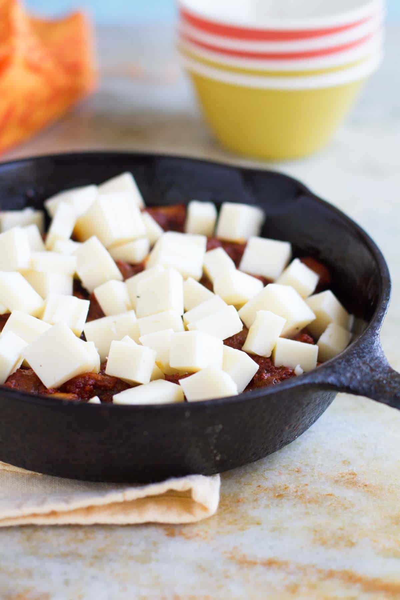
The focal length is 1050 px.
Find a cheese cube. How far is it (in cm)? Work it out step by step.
Location: (279, 307)
Endpoints: (247, 302), (314, 314)
Span in the image = √((314 - 247)² + (314 - 302)²) = 68 px
Real span ≈ 2.8 cm
Depth = focal length × real span / span in the image = 1050 × 2.8 / 68 = 43.2 cm
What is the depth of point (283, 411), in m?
0.374
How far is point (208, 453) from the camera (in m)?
0.378
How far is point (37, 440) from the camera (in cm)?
37.4
